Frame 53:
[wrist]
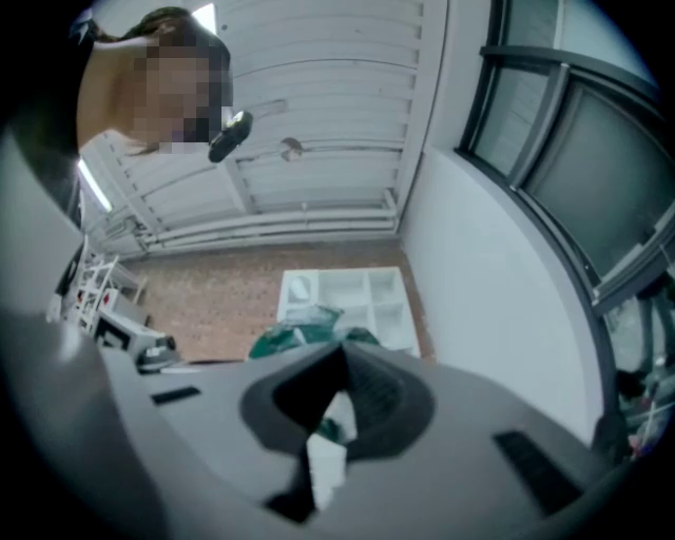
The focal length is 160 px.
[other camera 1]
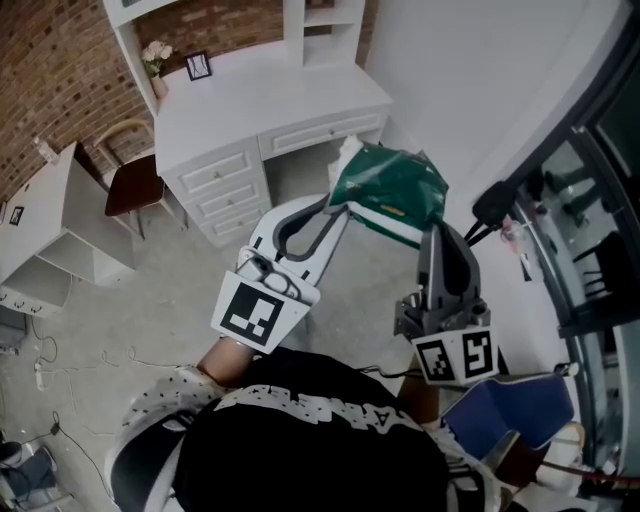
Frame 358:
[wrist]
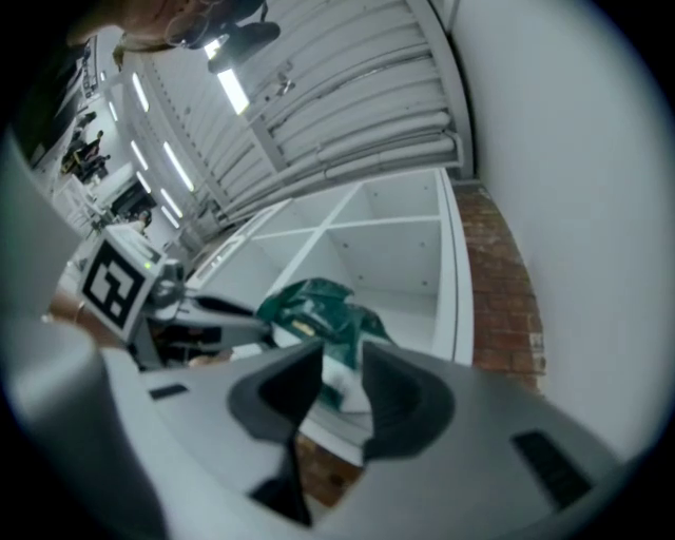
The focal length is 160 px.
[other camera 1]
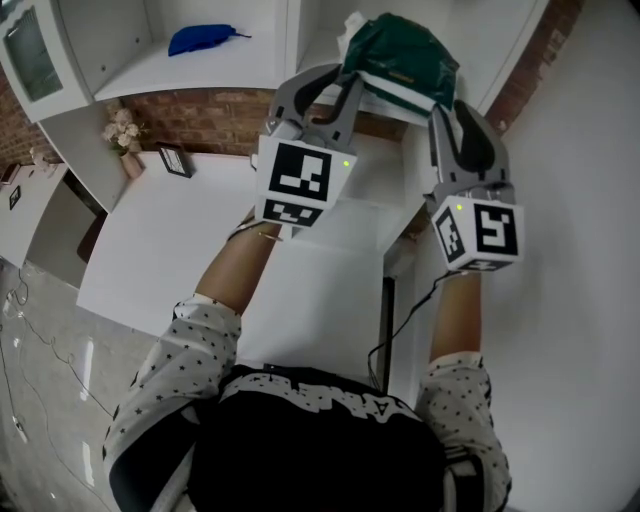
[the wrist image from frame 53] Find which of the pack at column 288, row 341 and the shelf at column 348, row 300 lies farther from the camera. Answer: The shelf.
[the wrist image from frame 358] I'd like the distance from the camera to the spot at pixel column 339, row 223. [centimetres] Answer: 42 centimeters.
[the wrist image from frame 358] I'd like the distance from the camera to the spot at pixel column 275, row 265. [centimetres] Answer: 67 centimeters.
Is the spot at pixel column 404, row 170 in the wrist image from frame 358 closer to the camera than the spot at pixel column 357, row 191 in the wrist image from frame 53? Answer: Yep.
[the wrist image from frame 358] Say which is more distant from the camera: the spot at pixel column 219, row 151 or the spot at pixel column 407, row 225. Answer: The spot at pixel column 219, row 151.
